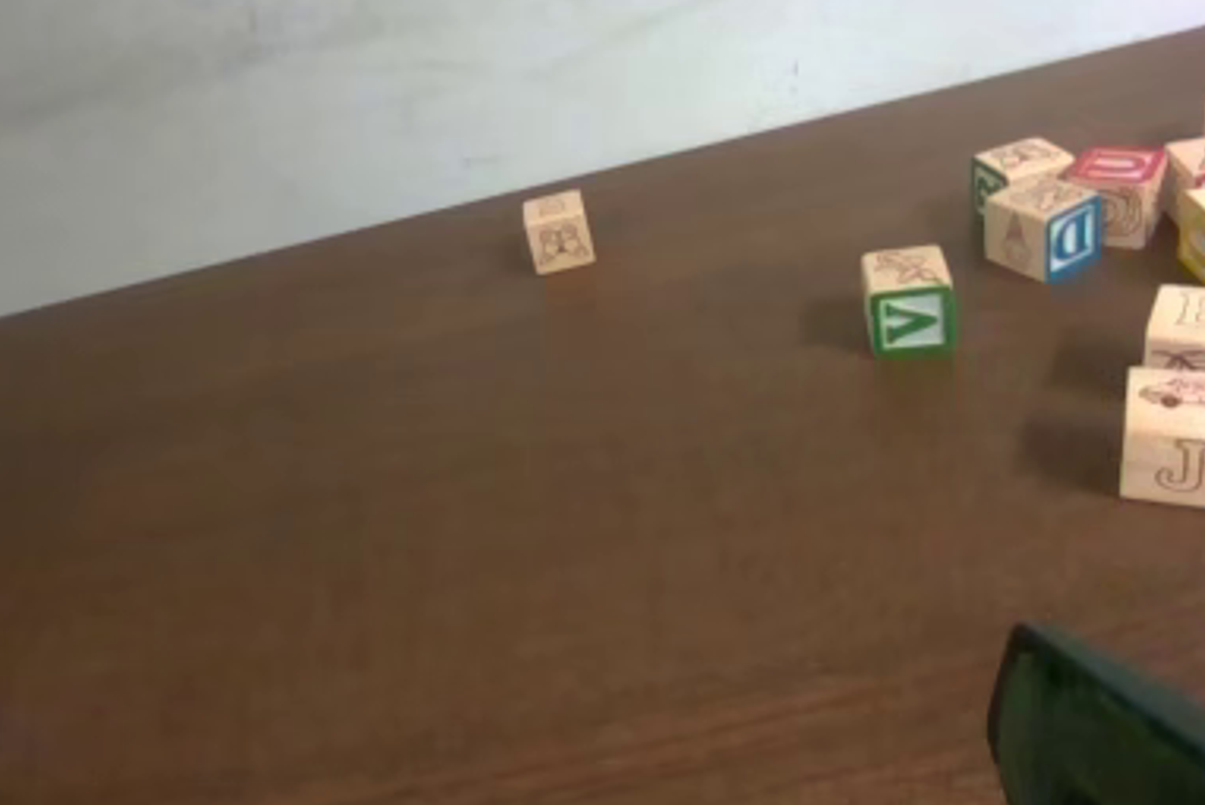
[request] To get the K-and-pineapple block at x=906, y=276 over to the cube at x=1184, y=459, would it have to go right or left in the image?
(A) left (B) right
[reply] B
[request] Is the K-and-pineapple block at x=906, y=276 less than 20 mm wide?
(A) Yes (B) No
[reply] B
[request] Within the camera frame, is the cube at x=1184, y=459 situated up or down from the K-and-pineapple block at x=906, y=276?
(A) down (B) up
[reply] A
